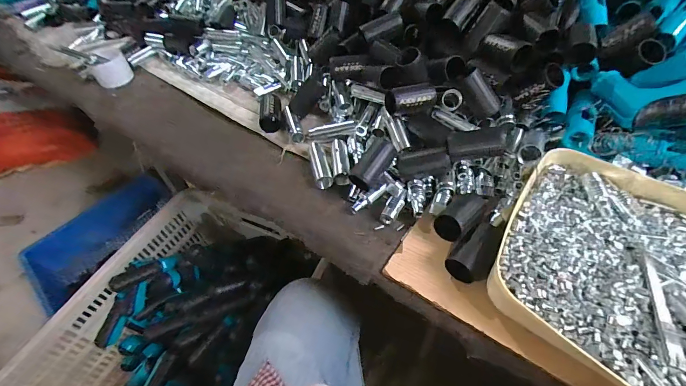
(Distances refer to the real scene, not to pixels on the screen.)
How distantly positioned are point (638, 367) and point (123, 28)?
996 millimetres

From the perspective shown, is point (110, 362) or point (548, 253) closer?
point (548, 253)

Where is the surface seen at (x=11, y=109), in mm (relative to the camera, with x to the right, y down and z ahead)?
(-1232, -312, 1240)

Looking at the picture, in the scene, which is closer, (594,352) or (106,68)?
(594,352)

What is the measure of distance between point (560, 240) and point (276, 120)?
41.1 centimetres

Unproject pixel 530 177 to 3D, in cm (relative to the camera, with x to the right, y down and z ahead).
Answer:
(20.5, -1.7, 36.6)

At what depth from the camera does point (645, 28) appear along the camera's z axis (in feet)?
1.340

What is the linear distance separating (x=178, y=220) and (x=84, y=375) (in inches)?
14.26

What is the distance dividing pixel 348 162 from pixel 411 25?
9.37 inches

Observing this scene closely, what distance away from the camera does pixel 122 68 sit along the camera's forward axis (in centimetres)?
64.5

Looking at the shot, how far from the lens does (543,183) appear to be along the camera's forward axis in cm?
38.5

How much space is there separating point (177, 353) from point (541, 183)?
27.73 inches

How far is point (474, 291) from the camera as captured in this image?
1.116 feet

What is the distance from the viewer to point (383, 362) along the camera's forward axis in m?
0.847

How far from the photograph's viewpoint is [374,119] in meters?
0.481

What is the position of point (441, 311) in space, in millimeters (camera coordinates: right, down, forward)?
(99, 119, 335)

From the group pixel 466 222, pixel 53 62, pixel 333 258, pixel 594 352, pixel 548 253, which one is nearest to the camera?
pixel 594 352

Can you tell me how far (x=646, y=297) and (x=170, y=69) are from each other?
0.795 meters

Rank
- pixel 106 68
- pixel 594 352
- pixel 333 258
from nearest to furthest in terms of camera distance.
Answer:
pixel 594 352
pixel 333 258
pixel 106 68

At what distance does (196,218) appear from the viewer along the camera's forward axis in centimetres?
86.1

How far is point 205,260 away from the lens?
2.295ft

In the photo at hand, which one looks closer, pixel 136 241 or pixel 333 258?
pixel 333 258

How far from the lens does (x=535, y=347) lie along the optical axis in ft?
1.012
